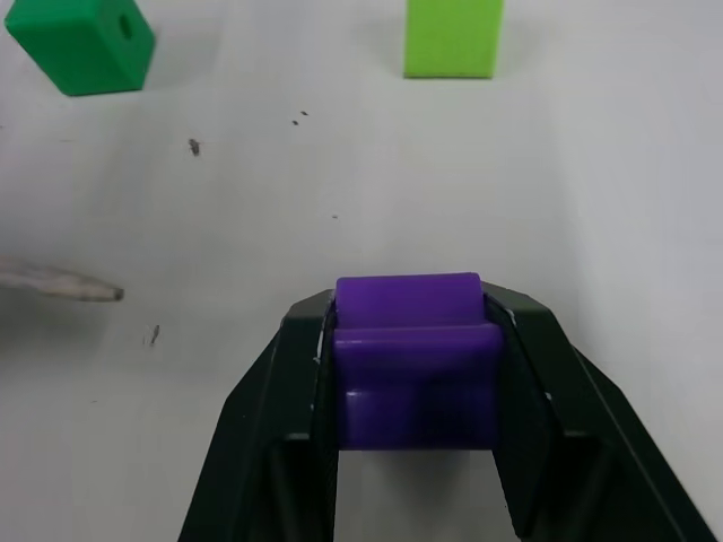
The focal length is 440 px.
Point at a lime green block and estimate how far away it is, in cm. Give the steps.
Position in the image: (453, 34)
Opposite edges: (406, 38), (497, 38)
Apparent size = 497 - 406 = 91 px
True size ≈ 2.9 cm
Depth = focal length · true size / apparent size = 440 · 2.9 / 91 = 14.0 cm
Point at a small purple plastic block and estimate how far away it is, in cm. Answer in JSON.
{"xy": [418, 350], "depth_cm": 7.2}
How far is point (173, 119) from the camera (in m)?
0.150
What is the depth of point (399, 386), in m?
0.074
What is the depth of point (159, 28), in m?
0.176
